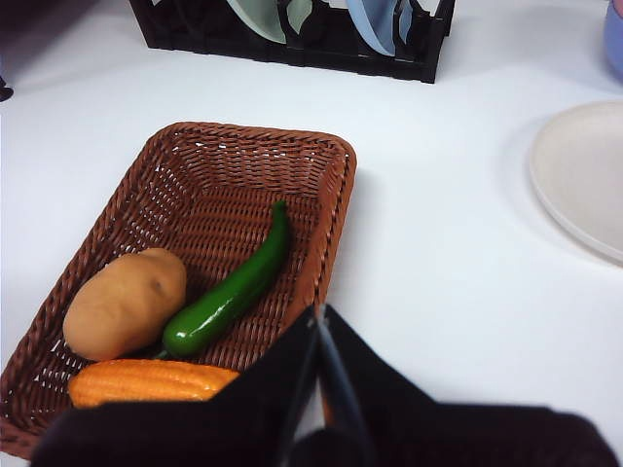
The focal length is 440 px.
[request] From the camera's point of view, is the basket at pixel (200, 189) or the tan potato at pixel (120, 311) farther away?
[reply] the basket
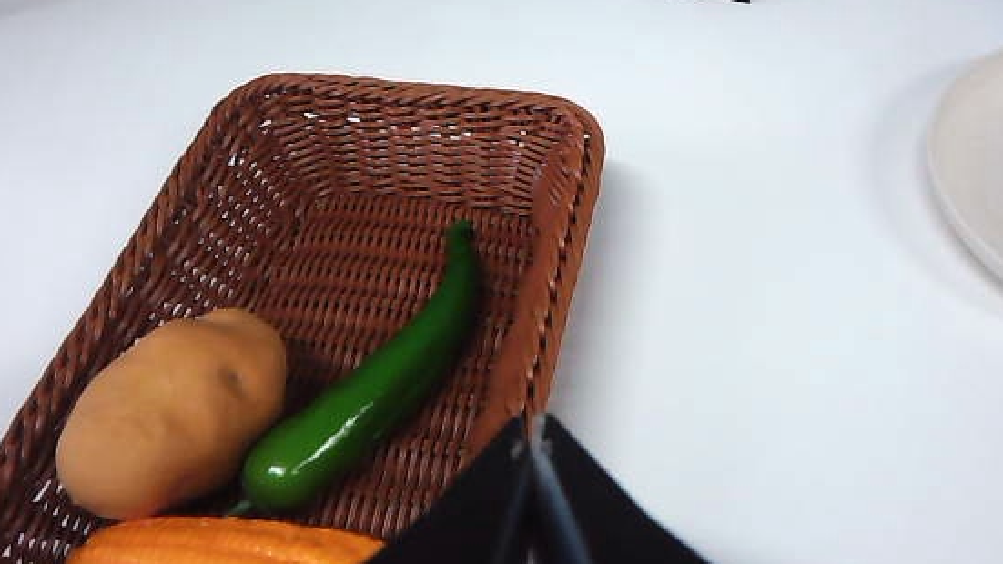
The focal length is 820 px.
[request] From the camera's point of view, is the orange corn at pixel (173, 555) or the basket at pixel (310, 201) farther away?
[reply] the basket
